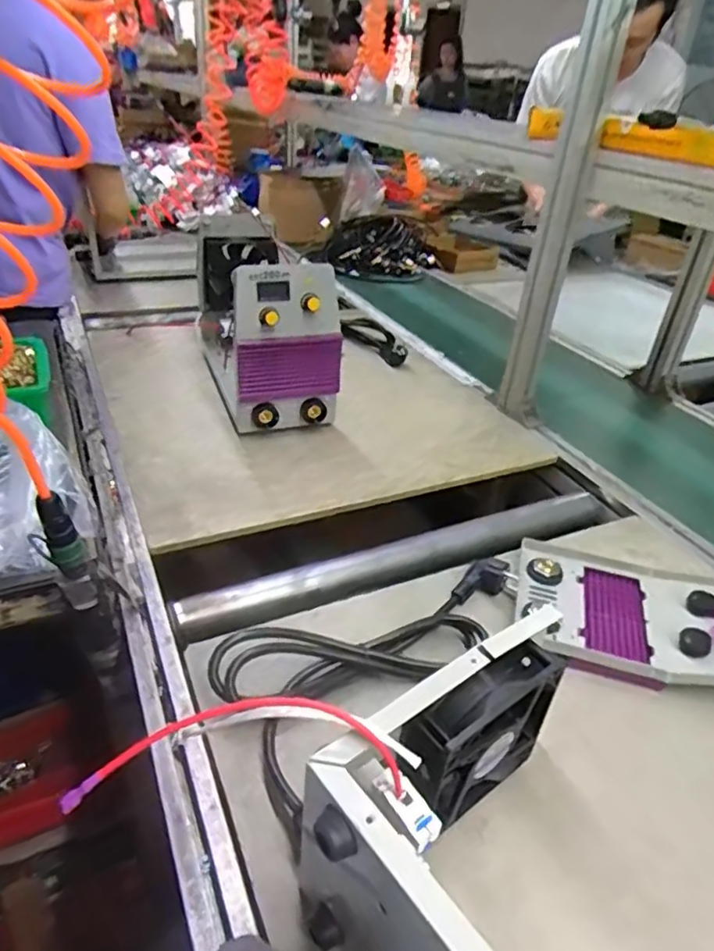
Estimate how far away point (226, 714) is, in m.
0.33
